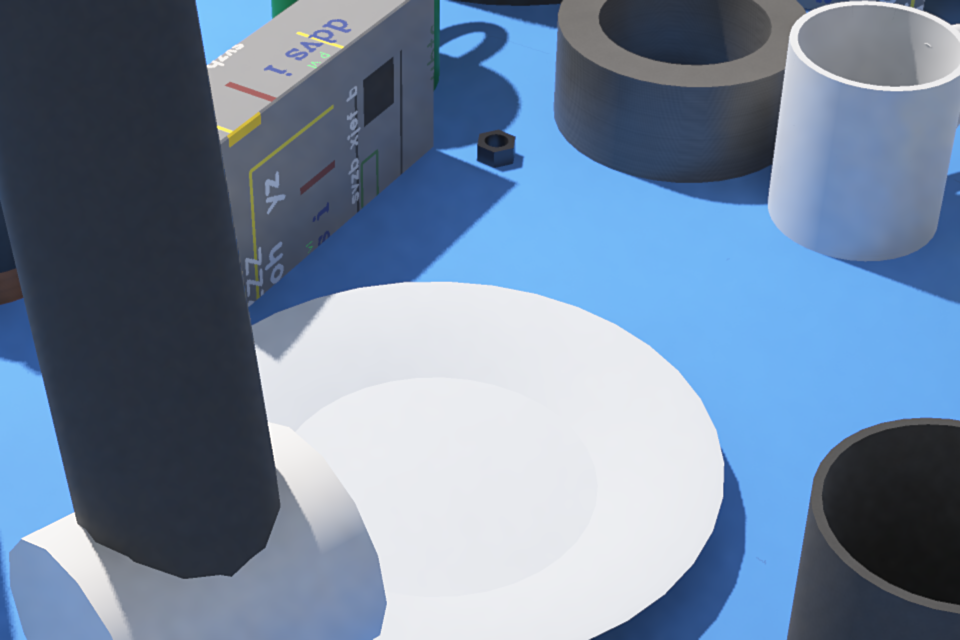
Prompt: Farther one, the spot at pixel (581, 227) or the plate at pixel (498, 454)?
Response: spot at pixel (581, 227)

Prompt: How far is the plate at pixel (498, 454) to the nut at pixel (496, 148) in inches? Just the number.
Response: 8

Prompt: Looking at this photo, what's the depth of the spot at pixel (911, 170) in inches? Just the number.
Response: 31

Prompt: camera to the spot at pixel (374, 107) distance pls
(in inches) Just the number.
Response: 32

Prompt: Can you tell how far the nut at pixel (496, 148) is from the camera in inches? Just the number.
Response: 34

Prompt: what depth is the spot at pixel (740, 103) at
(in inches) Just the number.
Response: 33

